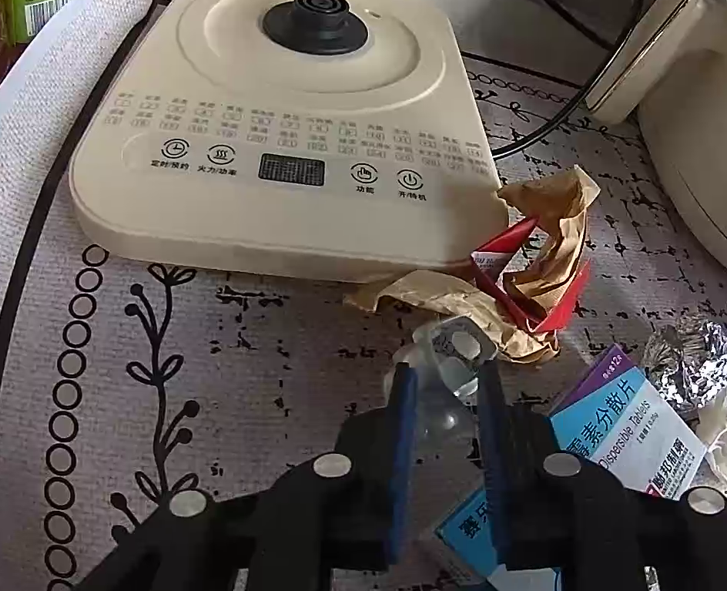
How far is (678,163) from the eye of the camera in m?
0.25

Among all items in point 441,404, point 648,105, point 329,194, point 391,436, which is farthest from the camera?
point 648,105

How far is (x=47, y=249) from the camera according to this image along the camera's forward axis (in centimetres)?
15.4

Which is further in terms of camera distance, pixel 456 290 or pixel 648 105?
pixel 648 105

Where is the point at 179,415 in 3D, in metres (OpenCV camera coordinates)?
(-0.060, 0.038, 0.140)

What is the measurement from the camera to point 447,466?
151mm

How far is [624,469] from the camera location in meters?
0.14

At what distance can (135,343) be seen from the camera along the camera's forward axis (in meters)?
0.15

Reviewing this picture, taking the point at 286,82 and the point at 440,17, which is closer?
the point at 286,82

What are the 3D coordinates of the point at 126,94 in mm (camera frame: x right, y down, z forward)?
(-101, -79, 165)

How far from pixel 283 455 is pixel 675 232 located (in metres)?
0.27

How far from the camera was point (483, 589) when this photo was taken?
115 millimetres

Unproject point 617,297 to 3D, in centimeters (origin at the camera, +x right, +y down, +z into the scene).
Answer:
(12.4, 0.2, 21.0)

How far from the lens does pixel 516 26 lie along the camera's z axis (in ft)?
0.96

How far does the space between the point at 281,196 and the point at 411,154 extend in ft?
0.19

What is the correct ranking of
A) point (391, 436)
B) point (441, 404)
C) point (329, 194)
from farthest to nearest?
point (329, 194)
point (441, 404)
point (391, 436)

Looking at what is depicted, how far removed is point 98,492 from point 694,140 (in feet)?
1.13

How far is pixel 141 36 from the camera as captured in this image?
0.23 meters

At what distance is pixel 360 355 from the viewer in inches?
6.55

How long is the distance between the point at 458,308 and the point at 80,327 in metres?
0.13

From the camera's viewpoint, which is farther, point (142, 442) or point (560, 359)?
point (560, 359)

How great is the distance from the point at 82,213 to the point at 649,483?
8.45 inches
